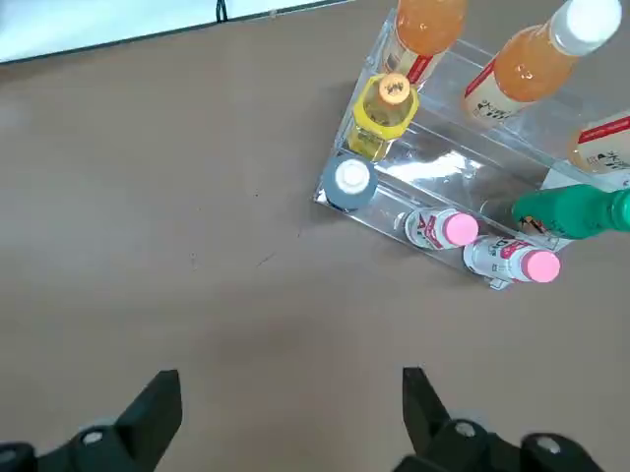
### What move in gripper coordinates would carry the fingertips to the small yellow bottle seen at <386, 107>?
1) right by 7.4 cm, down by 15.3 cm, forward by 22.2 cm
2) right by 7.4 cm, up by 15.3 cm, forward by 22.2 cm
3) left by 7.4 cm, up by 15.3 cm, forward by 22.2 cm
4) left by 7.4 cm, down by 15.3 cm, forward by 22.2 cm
2) right by 7.4 cm, up by 15.3 cm, forward by 22.2 cm

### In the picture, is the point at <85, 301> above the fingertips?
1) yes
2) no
1) yes

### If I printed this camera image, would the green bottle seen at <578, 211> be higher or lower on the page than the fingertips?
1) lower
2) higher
2) higher

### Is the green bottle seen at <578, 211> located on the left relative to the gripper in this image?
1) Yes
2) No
2) No

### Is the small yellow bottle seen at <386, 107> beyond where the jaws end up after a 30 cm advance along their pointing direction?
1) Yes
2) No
2) No

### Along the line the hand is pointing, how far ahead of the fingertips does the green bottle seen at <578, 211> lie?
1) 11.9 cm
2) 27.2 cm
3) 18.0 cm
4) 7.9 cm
2) 27.2 cm

